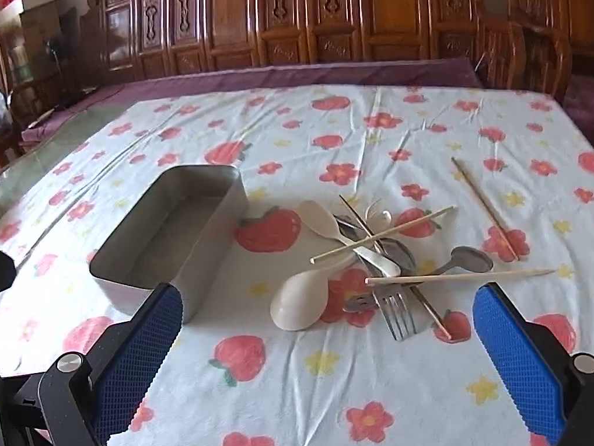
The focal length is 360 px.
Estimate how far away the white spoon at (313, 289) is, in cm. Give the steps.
Actual size ≈ 3.8 cm
Edge pixels: (293, 275), (328, 299)
Size in pixels = √((328 − 293)² + (299 − 275)²) = 42 px
Distance from the camera = focal length × actual size / size in pixels = 360 × 3.8 / 42 = 32.6 cm
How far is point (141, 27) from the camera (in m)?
1.529
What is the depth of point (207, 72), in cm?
153.8
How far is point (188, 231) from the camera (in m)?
0.429
